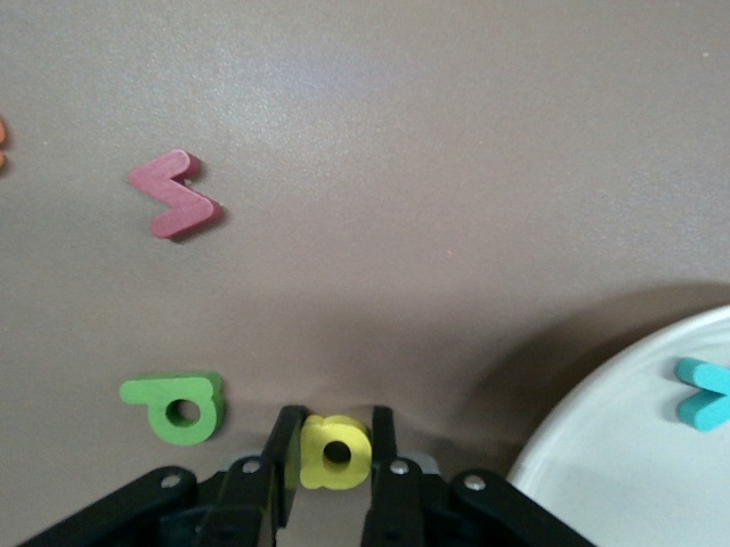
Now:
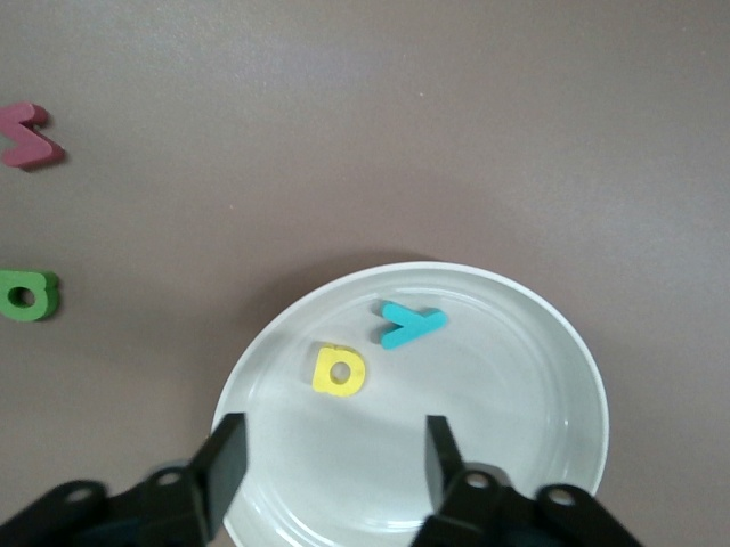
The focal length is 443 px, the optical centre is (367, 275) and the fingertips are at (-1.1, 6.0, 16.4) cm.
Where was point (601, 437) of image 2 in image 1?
out of view
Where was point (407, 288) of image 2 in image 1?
[718, 336]
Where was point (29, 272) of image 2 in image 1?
[190, 378]
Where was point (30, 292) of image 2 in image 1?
[193, 404]
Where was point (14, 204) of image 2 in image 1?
[164, 287]
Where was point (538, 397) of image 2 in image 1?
out of view
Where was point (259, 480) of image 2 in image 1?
out of view
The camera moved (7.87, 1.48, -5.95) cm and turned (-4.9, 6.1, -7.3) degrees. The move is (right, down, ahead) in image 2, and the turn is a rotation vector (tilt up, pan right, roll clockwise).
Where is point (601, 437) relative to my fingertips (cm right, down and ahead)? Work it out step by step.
In image 1: out of view, so can't triangulate
Depth by eye ≈ 22.1 cm
Right of the camera ≈ 11.8 cm
Down from the camera ≈ 8.2 cm
From the fingertips = (right, down, depth) − fingertips = (11.8, 8.2, 22.1) − (-1.1, 6.0, 16.4) = (12.9, 2.2, 5.7) cm
Between the fingers? no
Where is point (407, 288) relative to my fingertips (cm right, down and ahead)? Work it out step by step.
In image 1: (718, 336)
Lens distortion: small
Without the rotation = (718, 336) rotated by (4.9, -6.1, 7.3) degrees = (637, 332)
Disparity in x = 637 − 407 = 230 px
Pixels from centre = 637 − 367 = 270 px
Depth = (focal length × move right − pixels from centre × move ahead) / disparity = (443 × 7.87 − 270 × (-5.95)) / 230 = (3486.41 − (-1606.5)) / 230 = 5092.91 / 230 = 22.1 cm
Right of the camera = (x − centre x) × depth / focal length = (407 − 367) × 22.1 / 443 = 2.0 cm
Down from the camera = (y − centre y) × depth / focal length = (288 − 275) × 22.1 / 443 = 0.6 cm
From the fingertips = (right, down, depth) − fingertips = (2.0, 0.6, 22.1) − (-1.1, 6.0, 16.4) = (3.1, -5.4, 5.7) cm
Between the fingers? no
